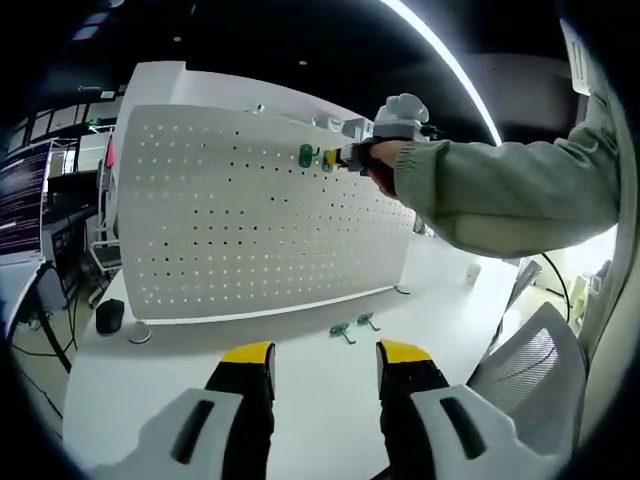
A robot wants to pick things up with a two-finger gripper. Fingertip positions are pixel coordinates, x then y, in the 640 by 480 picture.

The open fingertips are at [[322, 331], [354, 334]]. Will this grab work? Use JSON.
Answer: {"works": true}

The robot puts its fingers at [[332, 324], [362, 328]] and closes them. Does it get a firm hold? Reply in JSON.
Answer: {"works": false, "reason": "slips"}

